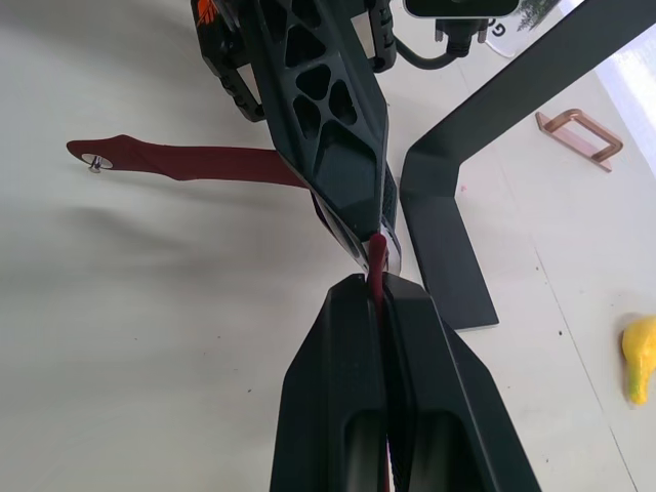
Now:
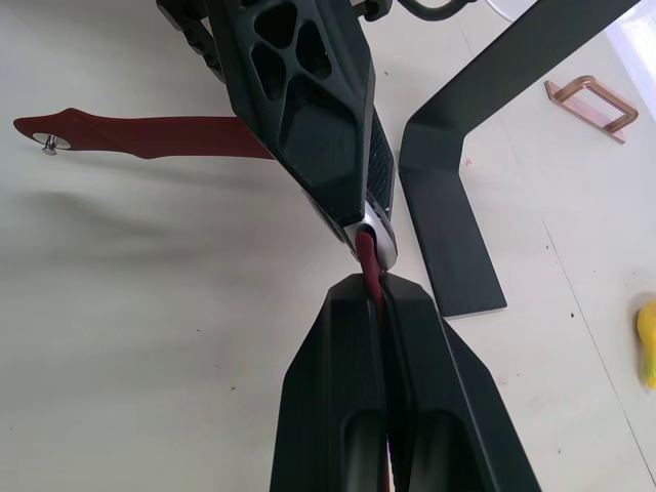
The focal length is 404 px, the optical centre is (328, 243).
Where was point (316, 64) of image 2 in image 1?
[342, 112]
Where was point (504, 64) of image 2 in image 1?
[496, 101]
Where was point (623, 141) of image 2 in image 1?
[610, 170]
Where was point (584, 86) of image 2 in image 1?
[572, 118]
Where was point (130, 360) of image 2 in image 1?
[158, 361]
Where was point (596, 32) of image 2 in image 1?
[576, 77]
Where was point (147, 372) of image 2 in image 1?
[172, 372]
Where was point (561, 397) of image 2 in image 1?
[549, 410]
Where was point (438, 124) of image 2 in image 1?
[436, 153]
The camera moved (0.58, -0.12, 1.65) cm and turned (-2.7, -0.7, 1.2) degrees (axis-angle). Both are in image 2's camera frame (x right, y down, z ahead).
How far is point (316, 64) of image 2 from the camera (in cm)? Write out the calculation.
Match in image 1: (342, 112)
Lens distortion: small
With the camera's turn undone = (342, 112) rotated by (2.7, 0.7, -1.2) degrees = (344, 90)
Parallax in x = 344 - 316 = 28 px
Pixels from centre = 344 - 328 = 16 px
Depth = (focal length * move right - pixels from centre * move ahead) / parallax = (404 * 0.58 - 16 * 1.65) / 28 = (234.32 - 26.4) / 28 = 207.92 / 28 = 7.4 cm
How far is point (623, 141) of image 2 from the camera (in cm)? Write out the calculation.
Match in image 1: (610, 170)
Lens distortion: small
With the camera's turn undone = (610, 170) rotated by (2.7, 0.7, -1.2) degrees = (618, 143)
Parallax in x = 618 - 623 = -5 px, too small to triangulate
Depth ~ 44.8 cm
